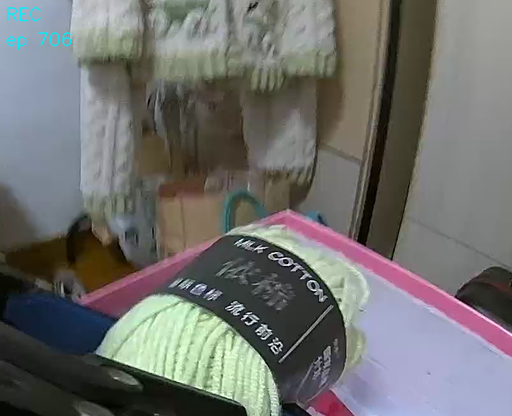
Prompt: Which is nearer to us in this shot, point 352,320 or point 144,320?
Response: point 144,320

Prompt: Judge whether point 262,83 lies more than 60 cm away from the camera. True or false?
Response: true

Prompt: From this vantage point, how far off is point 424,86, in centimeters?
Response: about 98.1 cm

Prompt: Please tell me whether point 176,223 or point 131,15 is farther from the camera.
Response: point 176,223

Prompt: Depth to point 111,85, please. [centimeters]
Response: about 87.9 cm

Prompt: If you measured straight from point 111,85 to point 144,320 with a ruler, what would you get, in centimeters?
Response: about 82.1 cm

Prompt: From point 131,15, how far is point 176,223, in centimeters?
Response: about 49.5 cm

